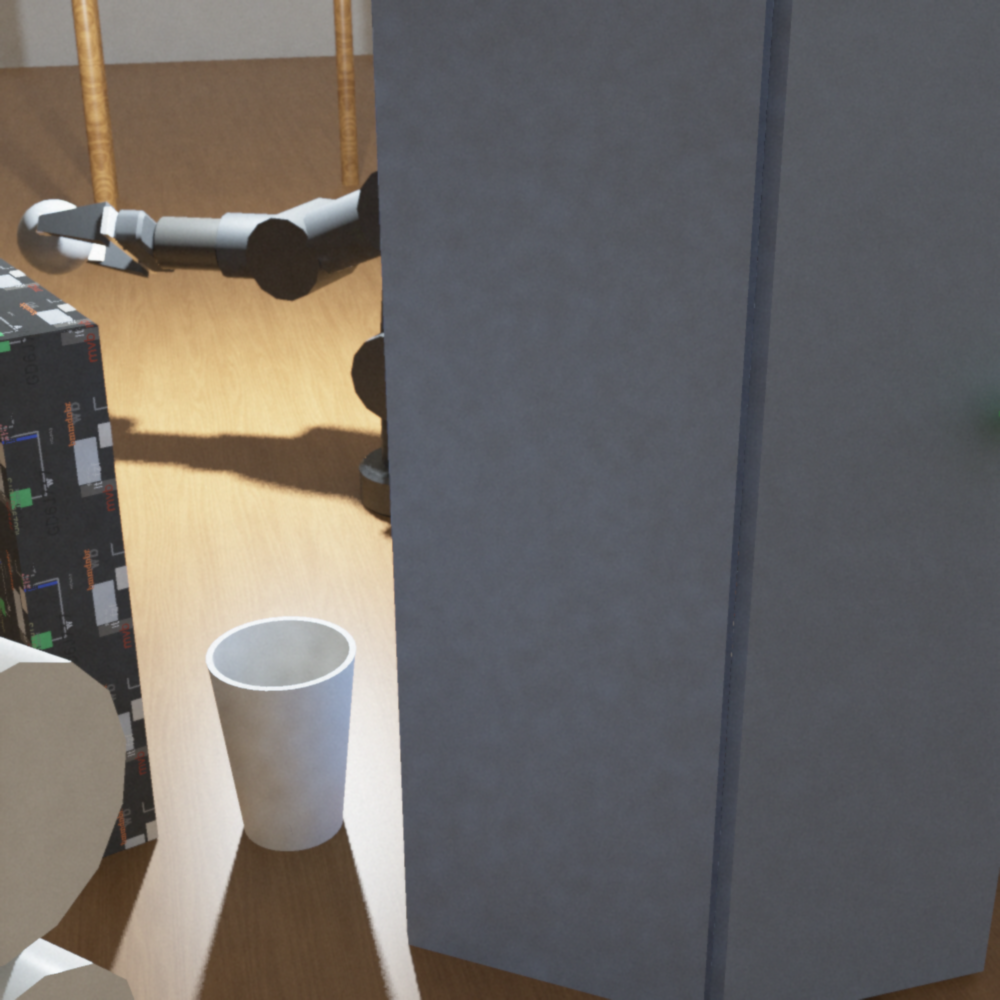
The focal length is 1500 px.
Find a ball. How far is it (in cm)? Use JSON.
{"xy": [49, 247], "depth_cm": 128.7}
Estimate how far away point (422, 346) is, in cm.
61.9
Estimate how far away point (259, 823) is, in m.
0.816
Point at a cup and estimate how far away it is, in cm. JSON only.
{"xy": [286, 726], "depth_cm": 77.9}
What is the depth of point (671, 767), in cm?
65.2
